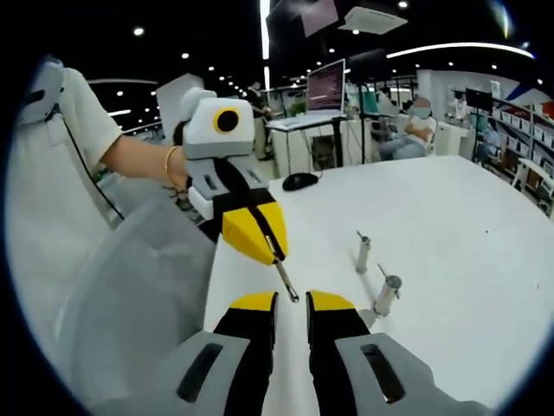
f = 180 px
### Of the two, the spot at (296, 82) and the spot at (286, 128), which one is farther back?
spot at (296, 82)

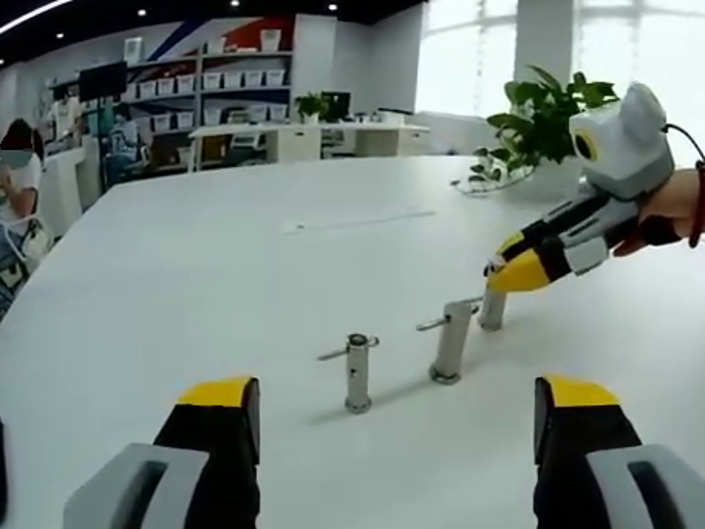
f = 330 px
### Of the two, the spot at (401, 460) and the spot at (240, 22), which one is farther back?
spot at (240, 22)

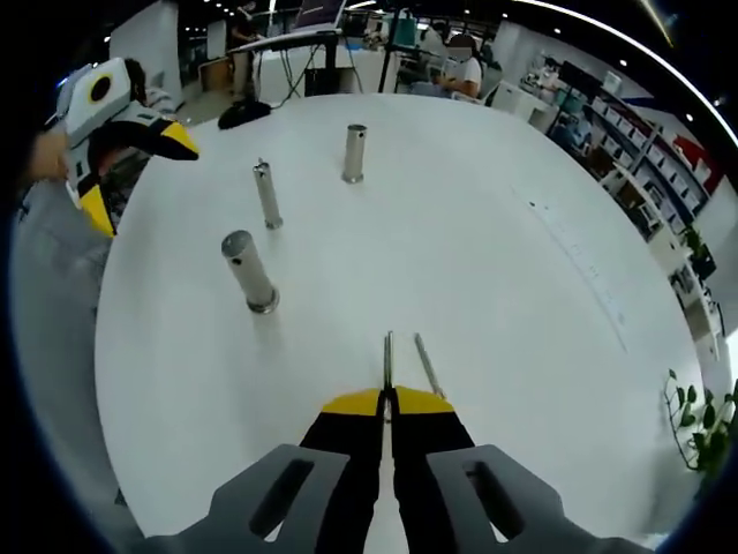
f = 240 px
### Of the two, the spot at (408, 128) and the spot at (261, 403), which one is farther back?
spot at (408, 128)

